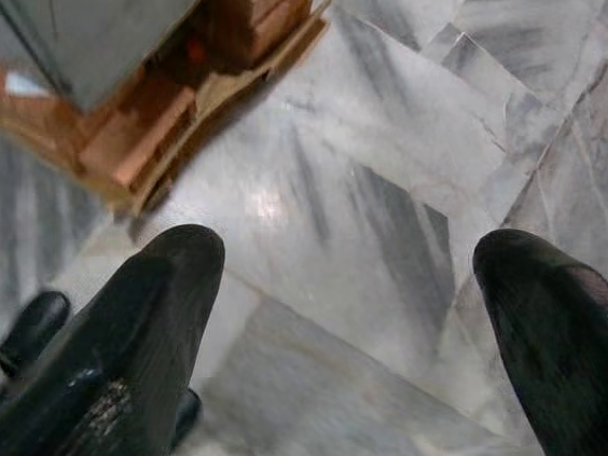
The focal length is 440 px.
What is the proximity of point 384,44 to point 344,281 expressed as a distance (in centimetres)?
52.9

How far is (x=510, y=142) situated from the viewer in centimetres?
92.2

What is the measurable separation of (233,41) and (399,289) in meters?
0.544

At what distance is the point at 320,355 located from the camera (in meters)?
0.738

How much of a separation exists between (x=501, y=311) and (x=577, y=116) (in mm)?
1097

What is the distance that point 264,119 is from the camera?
0.833 meters

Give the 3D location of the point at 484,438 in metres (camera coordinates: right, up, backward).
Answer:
(0.315, -0.366, -0.755)

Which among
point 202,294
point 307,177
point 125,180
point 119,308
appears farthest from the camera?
point 307,177

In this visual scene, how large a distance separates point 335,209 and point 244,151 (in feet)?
0.661

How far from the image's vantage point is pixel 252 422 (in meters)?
0.696

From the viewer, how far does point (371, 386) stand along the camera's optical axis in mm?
740

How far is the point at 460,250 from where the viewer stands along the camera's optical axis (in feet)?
2.734

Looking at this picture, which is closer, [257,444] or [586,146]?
[257,444]

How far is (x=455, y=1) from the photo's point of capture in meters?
1.003

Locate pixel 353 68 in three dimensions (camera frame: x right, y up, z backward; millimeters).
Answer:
(103, 335, -902)

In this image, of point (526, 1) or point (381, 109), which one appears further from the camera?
point (526, 1)

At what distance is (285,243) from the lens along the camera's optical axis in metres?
0.775

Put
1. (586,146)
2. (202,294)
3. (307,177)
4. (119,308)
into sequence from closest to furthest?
(119,308) < (202,294) < (307,177) < (586,146)

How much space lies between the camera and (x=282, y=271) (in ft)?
2.496

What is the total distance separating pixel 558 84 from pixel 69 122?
1017 millimetres

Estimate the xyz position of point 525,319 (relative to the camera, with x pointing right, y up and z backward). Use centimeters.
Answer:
(4.1, -1.7, -7.9)

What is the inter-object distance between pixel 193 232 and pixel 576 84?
1173mm
